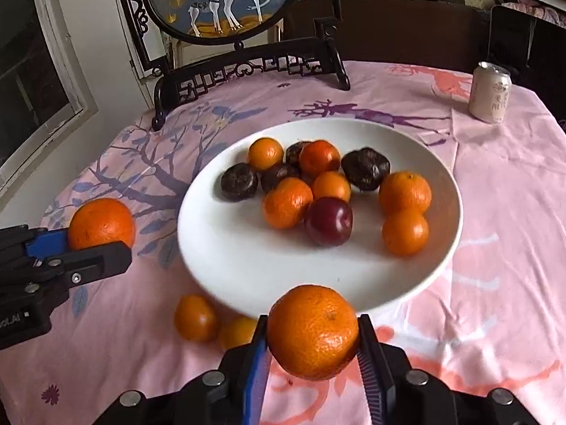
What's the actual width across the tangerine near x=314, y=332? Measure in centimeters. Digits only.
3.4
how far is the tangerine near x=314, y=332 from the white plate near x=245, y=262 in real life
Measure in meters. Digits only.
0.154
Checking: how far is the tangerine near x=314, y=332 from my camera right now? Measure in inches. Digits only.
3.9
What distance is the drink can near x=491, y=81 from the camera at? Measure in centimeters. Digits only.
31.6
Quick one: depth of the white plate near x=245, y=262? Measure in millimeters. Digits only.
240
